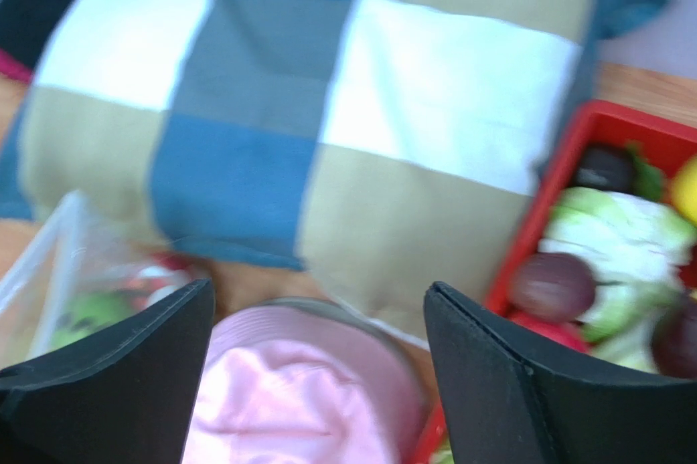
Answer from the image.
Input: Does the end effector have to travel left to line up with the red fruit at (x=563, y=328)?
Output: No
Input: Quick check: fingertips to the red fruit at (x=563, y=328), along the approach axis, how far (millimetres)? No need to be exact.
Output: About 85 mm
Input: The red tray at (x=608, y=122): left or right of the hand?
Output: Right
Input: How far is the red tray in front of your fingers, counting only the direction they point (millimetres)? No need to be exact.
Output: About 250 mm
